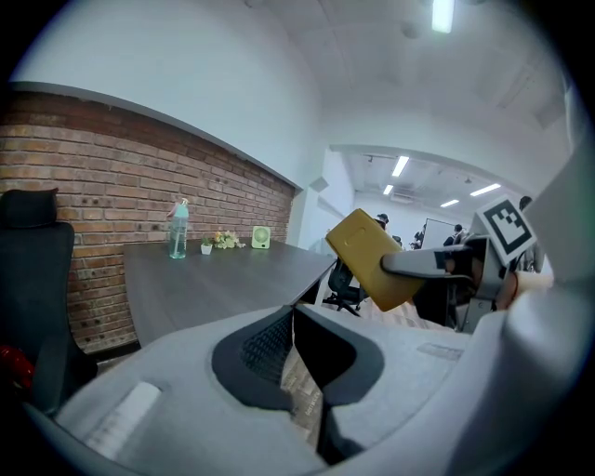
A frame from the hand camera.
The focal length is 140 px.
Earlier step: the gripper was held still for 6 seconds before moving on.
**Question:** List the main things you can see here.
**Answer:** table, clear bottle, small plants, small green device, black chairs, yellowish object, grippers, ceiling lights

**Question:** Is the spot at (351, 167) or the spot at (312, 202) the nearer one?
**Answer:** spot at (312, 202)

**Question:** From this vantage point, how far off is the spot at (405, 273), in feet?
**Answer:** 0.4

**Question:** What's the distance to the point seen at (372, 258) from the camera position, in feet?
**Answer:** 0.6

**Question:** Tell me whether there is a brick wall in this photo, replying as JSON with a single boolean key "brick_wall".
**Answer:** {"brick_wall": true}

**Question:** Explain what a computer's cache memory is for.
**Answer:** Cache memory keeps frequently used data close to the processor so it can be reached faster than from main memory.

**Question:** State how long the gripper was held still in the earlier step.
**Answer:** The gripper was held still for 6 seconds.

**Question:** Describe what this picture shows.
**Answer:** A wide-angle view from a gripper shows an office with a dark table against a brick wall, a black chair on the left, and a yellowish object held by another gripper on the right.

